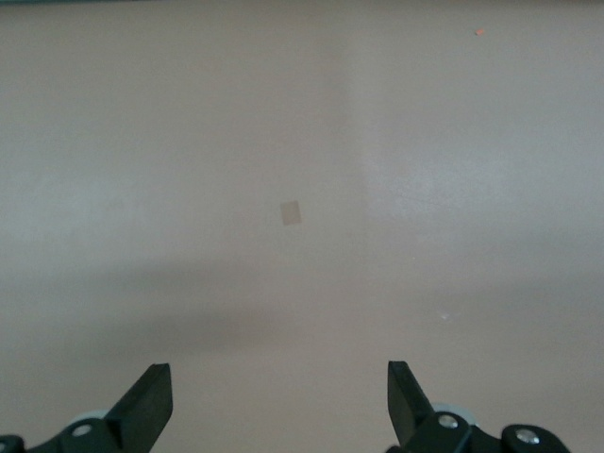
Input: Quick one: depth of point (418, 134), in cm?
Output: approximately 47.5 cm
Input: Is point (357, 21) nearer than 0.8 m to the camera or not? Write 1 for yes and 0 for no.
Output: 1
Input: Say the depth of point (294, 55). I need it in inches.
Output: approximately 18.4 in
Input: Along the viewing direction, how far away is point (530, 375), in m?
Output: approximately 0.490 m
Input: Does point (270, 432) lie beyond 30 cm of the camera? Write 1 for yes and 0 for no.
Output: 1
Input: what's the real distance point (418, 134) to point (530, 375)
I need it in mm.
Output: approximately 358 mm
